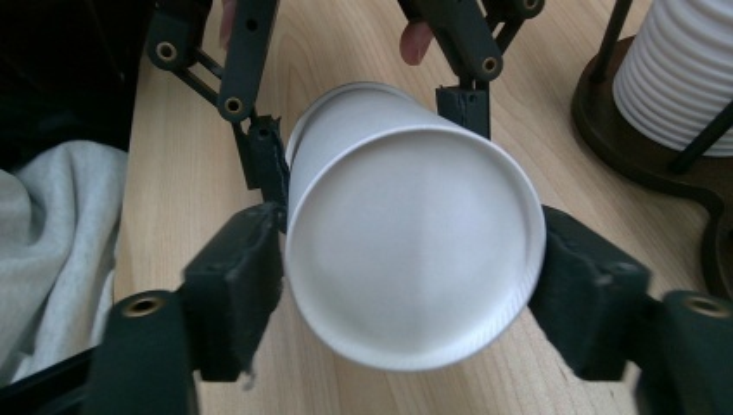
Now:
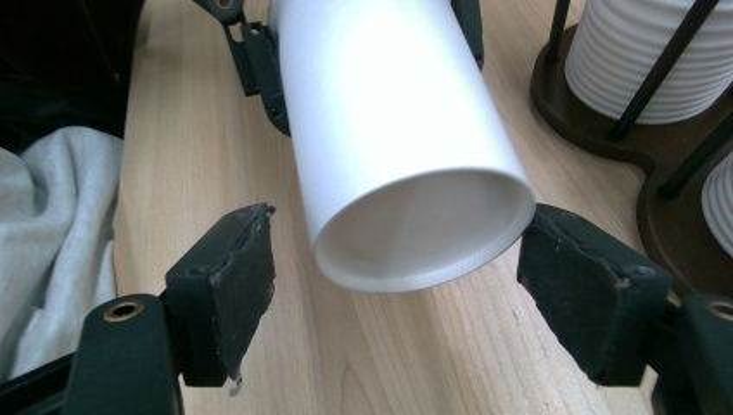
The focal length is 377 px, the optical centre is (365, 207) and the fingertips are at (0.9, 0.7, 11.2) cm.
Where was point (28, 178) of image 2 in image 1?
[26, 202]
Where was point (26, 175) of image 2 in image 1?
[24, 198]
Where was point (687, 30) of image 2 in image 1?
out of view
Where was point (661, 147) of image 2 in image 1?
[730, 184]
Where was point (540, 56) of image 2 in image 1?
[585, 72]
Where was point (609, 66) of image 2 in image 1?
[669, 89]
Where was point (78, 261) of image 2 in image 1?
[74, 302]
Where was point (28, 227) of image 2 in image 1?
[18, 264]
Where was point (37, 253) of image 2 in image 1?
[27, 294]
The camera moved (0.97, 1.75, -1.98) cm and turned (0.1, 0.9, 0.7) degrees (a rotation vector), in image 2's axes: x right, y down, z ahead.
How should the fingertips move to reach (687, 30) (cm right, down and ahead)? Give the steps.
In image 1: out of view, so can't triangulate
Depth by eye ≈ 13.8 cm
Right of the camera = (x - centre x) * depth / focal length = (687 - 365) * 13.8 / 377 = 11.8 cm
Down from the camera = (y - centre y) * depth / focal length = (30 - 207) * 13.8 / 377 = -6.5 cm
From the fingertips = (right, down, depth) - fingertips = (11.8, -6.5, 13.8) - (0.9, 0.7, 11.2) = (10.9, -7.2, 2.6) cm
Between the fingers? no
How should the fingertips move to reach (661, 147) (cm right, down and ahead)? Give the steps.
In image 1: (730, 184)
Lens distortion: small
Corrected for the turn = (730, 184) rotated by (-0.1, -0.9, -0.7) degrees = (718, 181)
Shift in x = 718 - 661 = 57 px
Pixels from centre = 718 - 365 = 353 px
Depth = (focal length * move right - pixels from centre * move ahead) / shift = (377 * 0.97 - 353 * (-1.98)) / 57 = (365.69 - (-698.94)) / 57 = 1064.63 / 57 = 18.7 cm
Right of the camera = (x - centre x) * depth / focal length = (661 - 365) * 18.7 / 377 = 14.7 cm
Down from the camera = (y - centre y) * depth / focal length = (147 - 207) * 18.7 / 377 = -3.0 cm
From the fingertips = (right, down, depth) - fingertips = (14.7, -3.0, 18.7) - (0.9, 0.7, 11.2) = (13.8, -3.7, 7.5) cm
Between the fingers? no
